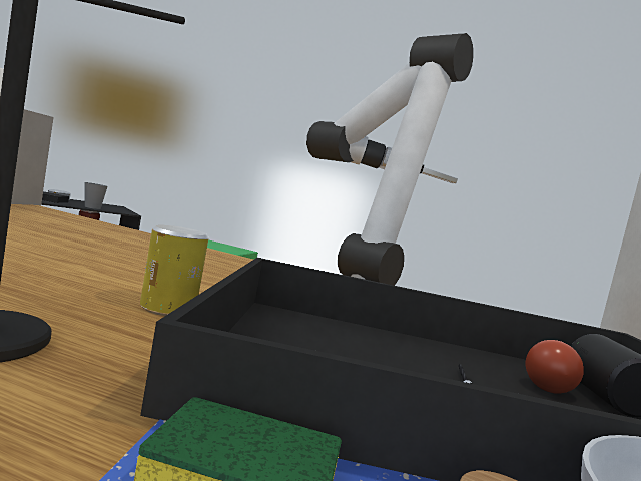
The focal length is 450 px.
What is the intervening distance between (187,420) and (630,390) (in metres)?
0.527

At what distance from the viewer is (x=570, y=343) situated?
0.712 metres

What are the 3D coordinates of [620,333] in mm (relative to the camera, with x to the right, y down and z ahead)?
(468, 145, 707)

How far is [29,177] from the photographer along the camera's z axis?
51.80 inches

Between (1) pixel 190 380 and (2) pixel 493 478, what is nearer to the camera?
(2) pixel 493 478

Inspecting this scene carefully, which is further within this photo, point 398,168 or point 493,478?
point 398,168

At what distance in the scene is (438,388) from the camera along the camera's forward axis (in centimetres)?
33.3

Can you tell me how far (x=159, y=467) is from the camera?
0.858 ft

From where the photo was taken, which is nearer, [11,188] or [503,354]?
[11,188]

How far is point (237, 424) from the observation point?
308 millimetres

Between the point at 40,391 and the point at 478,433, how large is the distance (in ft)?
1.100

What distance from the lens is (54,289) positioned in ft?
1.993

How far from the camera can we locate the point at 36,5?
1.276 ft

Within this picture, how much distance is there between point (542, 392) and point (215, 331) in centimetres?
44.8

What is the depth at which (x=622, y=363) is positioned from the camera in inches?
21.57

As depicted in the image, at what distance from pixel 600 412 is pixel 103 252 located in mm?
856

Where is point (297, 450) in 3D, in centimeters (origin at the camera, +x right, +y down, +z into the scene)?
(-1.4, 13.5, 29.2)
